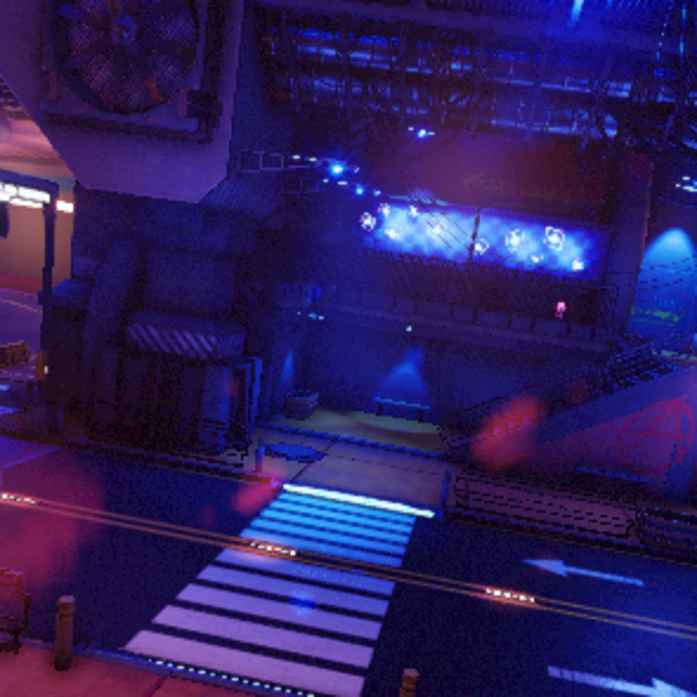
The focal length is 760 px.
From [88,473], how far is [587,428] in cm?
1634

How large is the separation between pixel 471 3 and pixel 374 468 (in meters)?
13.1

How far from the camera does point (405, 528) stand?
19253mm

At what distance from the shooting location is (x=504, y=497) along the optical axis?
23.0 meters

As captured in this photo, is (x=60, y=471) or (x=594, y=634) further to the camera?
(x=60, y=471)

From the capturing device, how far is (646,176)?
38792mm

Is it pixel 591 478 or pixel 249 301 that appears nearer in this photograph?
pixel 591 478

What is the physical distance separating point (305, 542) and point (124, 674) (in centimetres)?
723

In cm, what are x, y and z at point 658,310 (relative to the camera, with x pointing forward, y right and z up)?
(4369, 1777, 185)

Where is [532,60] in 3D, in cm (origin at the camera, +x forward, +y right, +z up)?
(1978, 456, 686)

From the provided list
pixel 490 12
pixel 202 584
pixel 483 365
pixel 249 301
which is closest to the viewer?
pixel 202 584

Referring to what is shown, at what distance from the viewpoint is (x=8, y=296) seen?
219 feet

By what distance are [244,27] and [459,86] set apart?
5776 mm

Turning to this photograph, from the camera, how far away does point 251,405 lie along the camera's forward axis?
85.7ft

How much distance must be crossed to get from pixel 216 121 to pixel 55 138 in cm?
441

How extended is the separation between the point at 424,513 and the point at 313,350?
48.4 ft

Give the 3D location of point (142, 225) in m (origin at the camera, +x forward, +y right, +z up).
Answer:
(23.60, -6.11, 3.45)

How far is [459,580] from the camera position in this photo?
16155 mm

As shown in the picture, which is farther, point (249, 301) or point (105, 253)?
point (249, 301)

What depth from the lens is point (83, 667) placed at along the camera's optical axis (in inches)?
409

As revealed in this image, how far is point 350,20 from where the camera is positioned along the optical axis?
68.0 feet

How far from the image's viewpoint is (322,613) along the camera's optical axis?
13600 mm

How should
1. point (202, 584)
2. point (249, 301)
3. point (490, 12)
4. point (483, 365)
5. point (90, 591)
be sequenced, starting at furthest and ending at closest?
point (483, 365) → point (249, 301) → point (490, 12) → point (202, 584) → point (90, 591)
